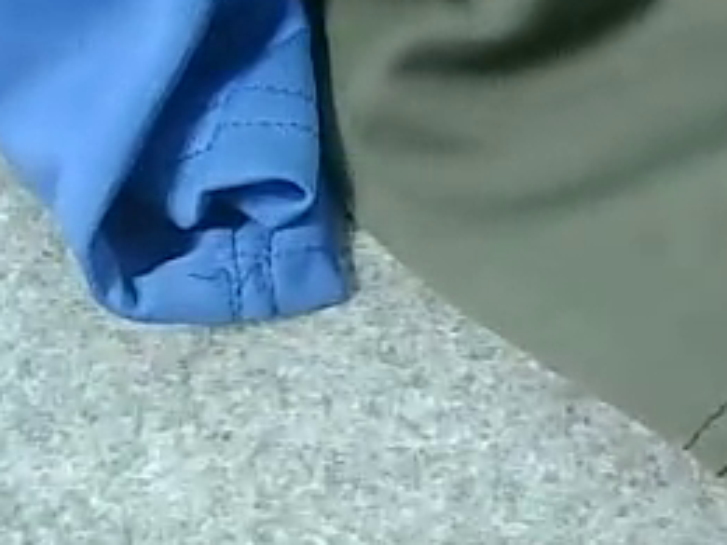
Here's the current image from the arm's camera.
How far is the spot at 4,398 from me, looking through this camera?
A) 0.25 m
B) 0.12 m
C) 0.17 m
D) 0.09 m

A

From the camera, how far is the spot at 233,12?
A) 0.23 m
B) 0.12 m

A

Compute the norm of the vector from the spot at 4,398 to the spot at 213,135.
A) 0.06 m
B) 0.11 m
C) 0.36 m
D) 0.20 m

A

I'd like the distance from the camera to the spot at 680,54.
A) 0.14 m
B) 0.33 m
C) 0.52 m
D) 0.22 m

D

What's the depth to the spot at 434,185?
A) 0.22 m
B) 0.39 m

A

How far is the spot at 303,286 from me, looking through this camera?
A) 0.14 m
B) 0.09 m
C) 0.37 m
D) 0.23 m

D

